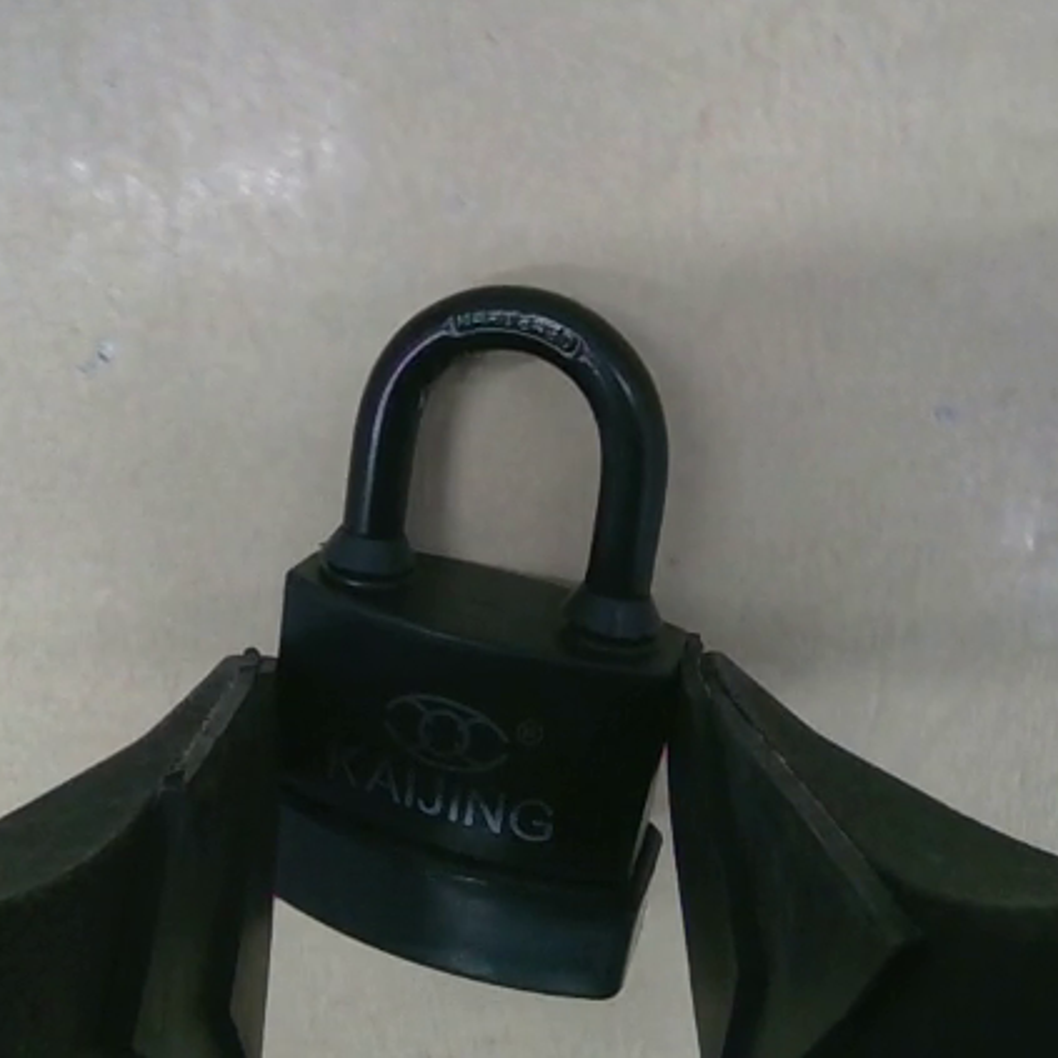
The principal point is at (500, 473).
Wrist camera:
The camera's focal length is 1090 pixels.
in camera coordinates (x forward, y left, z up), what is the position of the padlock? use centimeters. -> 13.1, 0.3, -2.5
Suppose the camera sits at the origin with axes x forward, y left, z up. Where, in centimeters, is the black shackle? -> 13.6, -0.4, 1.9
